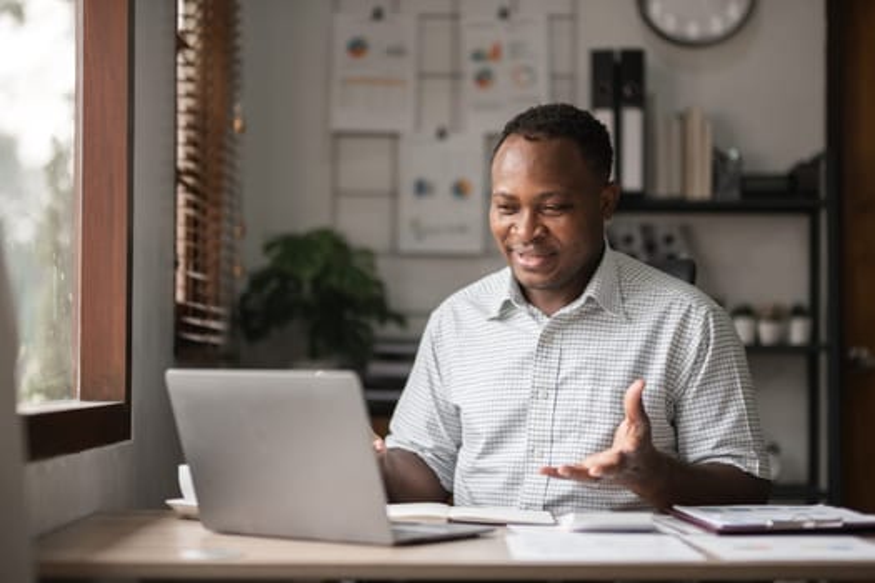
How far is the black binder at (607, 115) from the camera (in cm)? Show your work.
Edge pixels: (614, 49), (614, 178)
Real size ~ 38.5 cm
Apparent size = 178 - 49 = 129 px
Focal length ~ 1320 px
Distance from the camera = focal length * real size / apparent size = 1320 * 38.5 / 129 = 394.0 cm
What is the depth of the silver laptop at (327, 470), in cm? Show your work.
Edge pixels: (204, 525), (483, 529)
Real size ~ 32.0 cm
Apparent size = sqrt((483 - 204)**2 + (529 - 525)**2) = 279 px
Distance from the camera = focal length * real size / apparent size = 1320 * 32.0 / 279 = 151.4 cm
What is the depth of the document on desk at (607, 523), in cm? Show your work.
Edge pixels: (558, 522), (655, 522)
Real size ~ 11.8 cm
Apparent size = 655 - 558 = 97 px
Distance from the camera = focal length * real size / apparent size = 1320 * 11.8 / 97 = 160.6 cm
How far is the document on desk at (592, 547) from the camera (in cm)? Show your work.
Edge pixels: (506, 543), (693, 548)
Real size ~ 20.9 cm
Apparent size = sqrt((693 - 506)**2 + (548 - 543)**2) = 187 px
Distance from the camera = focal length * real size / apparent size = 1320 * 20.9 / 187 = 147.5 cm
